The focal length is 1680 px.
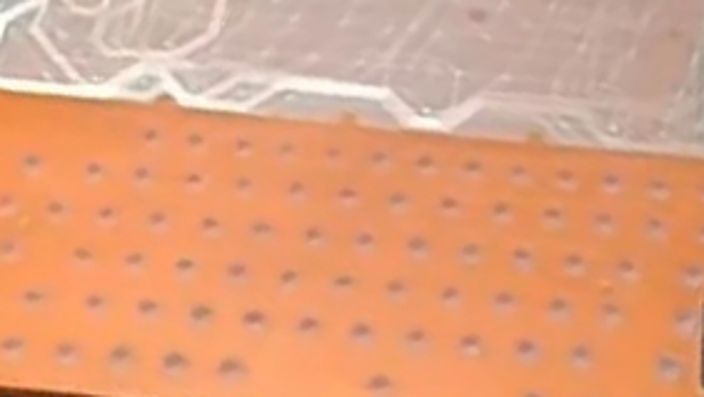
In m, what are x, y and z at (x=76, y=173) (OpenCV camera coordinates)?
(-0.099, -0.009, 0.611)

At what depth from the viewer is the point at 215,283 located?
585mm

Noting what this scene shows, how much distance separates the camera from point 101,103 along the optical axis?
24.74 inches

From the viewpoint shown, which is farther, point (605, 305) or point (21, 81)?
point (21, 81)

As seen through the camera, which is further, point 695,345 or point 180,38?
point 180,38

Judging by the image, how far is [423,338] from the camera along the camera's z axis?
0.57 metres

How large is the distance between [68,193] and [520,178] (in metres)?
0.16

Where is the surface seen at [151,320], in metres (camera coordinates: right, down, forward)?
(-0.068, 0.042, 0.577)

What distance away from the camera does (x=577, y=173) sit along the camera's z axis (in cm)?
60.2

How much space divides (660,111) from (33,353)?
24.0cm

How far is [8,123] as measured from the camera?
631 millimetres

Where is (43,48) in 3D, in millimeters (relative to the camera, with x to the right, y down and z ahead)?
(-117, -57, 647)

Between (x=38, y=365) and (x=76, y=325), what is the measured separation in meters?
0.02

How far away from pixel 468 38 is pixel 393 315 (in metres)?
0.12

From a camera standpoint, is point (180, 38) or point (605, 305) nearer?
point (605, 305)

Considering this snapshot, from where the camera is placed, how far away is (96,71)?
0.64 meters

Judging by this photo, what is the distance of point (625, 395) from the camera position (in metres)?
0.55

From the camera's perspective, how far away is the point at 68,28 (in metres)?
0.65

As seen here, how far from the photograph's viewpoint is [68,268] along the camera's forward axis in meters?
0.59

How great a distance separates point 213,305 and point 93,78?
0.11 m

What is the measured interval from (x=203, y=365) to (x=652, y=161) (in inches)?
6.99
